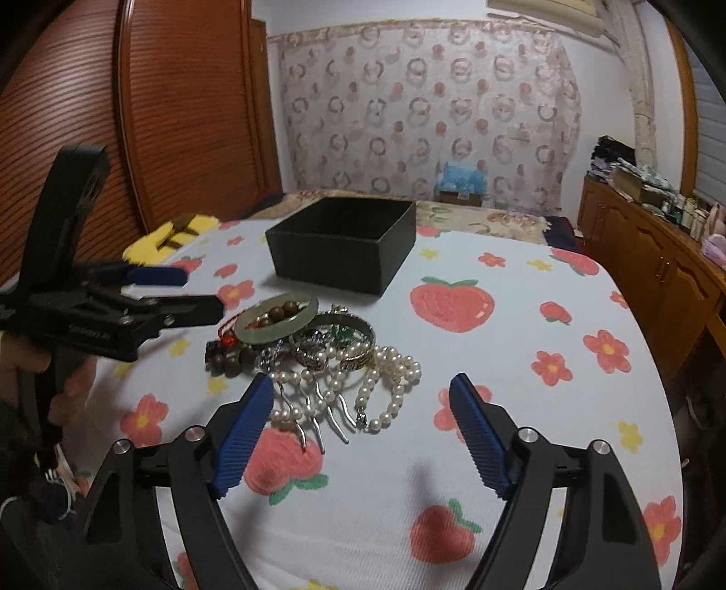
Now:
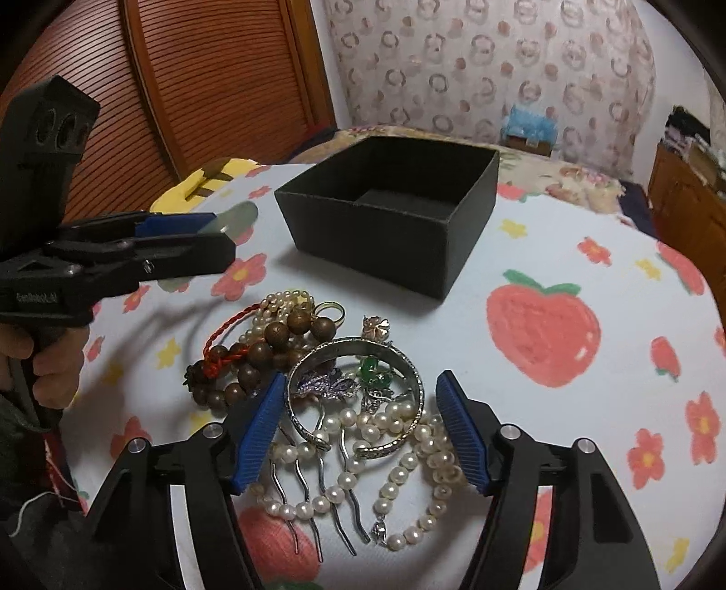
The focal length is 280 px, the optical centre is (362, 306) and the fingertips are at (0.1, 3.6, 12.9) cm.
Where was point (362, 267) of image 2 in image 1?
[325, 280]
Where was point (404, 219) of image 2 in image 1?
[351, 243]
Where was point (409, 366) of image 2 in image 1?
[363, 321]
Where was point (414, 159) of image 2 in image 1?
[357, 212]
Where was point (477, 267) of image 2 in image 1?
[403, 277]
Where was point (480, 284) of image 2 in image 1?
[405, 286]
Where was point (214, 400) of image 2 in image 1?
[231, 362]
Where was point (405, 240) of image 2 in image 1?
[354, 256]
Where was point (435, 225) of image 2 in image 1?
[371, 245]
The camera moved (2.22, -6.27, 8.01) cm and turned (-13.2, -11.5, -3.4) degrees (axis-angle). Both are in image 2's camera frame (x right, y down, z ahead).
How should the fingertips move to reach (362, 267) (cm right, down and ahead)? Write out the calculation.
Match in image 1: (325, 280)
Lens distortion: small
With the camera's turn undone = (325, 280) rotated by (13.2, 11.5, 3.4) degrees = (385, 212)
Disparity in y = 212 - 267 = -55 px
Pixels from centre = 212 - 306 = -94 px
Depth = (focal length × move down - pixels from centre × move ahead) / disparity = (280 × (-6.27) - (-94) × 8.01) / (-55) = (-1755.6 - (-752.94)) / (-55) = -1002.66 / (-55) = 18.2 cm
Right of the camera = (x - centre x) × depth / focal length = (362 - 362) × 18.2 / 280 = 0.0 cm
Down from the camera = (y - centre y) × depth / focal length = (267 - 306) × 18.2 / 280 = -2.5 cm
From the fingertips = (right, down, depth) - fingertips = (0.0, -2.5, 18.2) - (0.1, 3.6, 12.9) = (-0.1, -6.1, 5.3) cm
Is that point where the fingertips would close? no
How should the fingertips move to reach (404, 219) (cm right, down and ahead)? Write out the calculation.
Match in image 1: (351, 243)
Lens distortion: small
With the camera's turn undone = (351, 243) rotated by (13.2, 11.5, 3.4) degrees = (416, 170)
Disparity in y = 170 - 219 = -49 px
Pixels from centre = 170 - 306 = -136 px
Depth = (focal length × move down - pixels from centre × move ahead) / disparity = (280 × (-6.27) - (-136) × 8.01) / (-49) = (-1755.6 - (-1089.36)) / (-49) = -666.24 / (-49) = 13.6 cm
Right of the camera = (x - centre x) × depth / focal length = (404 - 362) × 13.6 / 280 = 2.0 cm
Down from the camera = (y - centre y) × depth / focal length = (219 - 306) × 13.6 / 280 = -4.2 cm
From the fingertips = (right, down, depth) - fingertips = (2.0, -4.2, 13.6) - (0.1, 3.6, 12.9) = (1.9, -7.8, 0.7) cm
Is that point where the fingertips would close? no
